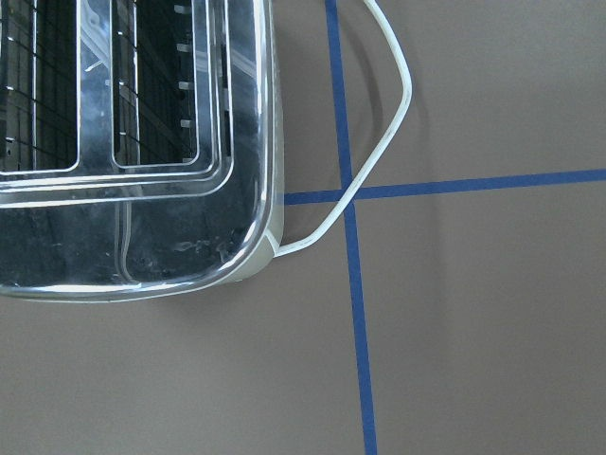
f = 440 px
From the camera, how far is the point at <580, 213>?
37.2 centimetres
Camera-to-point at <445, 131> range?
37.7 centimetres
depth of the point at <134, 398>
35.8 centimetres
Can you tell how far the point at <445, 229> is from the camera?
37.0 centimetres
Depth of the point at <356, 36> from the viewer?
38.4 centimetres
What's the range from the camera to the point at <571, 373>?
36.1 centimetres
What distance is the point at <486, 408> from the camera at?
35.8 centimetres
